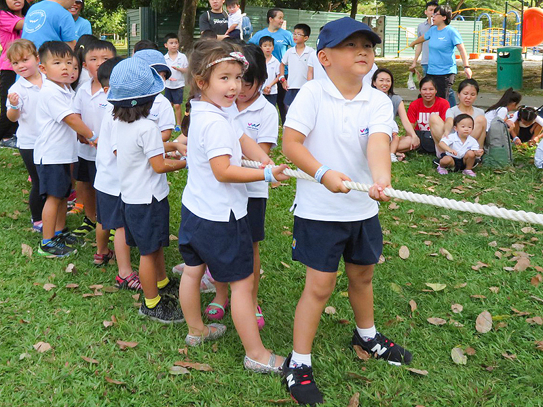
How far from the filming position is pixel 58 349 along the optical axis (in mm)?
3496

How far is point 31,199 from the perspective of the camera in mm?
5531

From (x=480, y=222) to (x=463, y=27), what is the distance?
33.8 meters

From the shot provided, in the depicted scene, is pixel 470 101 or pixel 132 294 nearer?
pixel 132 294

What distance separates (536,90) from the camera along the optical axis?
14.0 m

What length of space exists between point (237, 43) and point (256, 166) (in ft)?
2.84

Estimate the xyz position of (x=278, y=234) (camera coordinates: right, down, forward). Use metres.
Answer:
(0.07, 0.29, 5.46)

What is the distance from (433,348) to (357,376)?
598mm

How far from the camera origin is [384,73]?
7754 mm

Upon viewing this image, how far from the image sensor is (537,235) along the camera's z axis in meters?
5.23

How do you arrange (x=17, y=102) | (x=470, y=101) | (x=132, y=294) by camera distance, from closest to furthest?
(x=132, y=294), (x=17, y=102), (x=470, y=101)

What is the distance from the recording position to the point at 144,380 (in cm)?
320

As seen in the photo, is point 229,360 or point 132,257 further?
point 132,257

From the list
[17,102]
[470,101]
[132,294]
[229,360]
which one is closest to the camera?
[229,360]

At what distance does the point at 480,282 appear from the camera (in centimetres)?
432

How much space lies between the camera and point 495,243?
5.06 metres

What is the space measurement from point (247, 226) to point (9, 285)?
2.23 metres

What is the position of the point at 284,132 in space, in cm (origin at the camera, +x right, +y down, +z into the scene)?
(6, -36, 291)

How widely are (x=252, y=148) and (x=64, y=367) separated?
1.64 m

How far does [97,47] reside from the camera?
15.8 ft

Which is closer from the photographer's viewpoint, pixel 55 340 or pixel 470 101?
pixel 55 340

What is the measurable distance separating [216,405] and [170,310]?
1.06m

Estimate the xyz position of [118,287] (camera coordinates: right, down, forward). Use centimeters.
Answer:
(-116, 64, 437)
